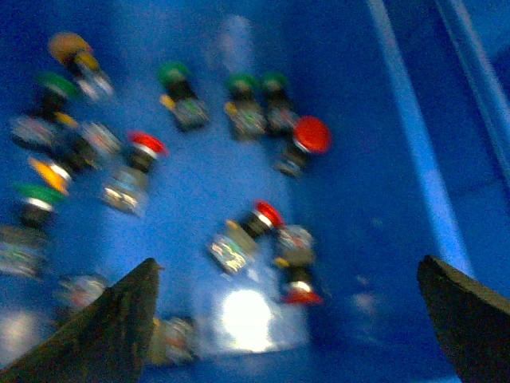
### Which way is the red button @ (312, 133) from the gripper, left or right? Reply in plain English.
Looks like right.

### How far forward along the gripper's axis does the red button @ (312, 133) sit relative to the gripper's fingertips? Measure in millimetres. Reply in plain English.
233 mm more.

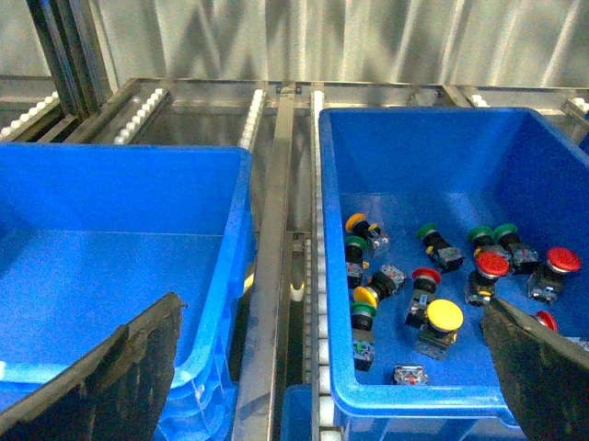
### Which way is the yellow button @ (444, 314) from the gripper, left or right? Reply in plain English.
Looks like right.

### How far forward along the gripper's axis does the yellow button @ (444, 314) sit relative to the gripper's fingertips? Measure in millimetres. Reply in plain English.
235 mm more.

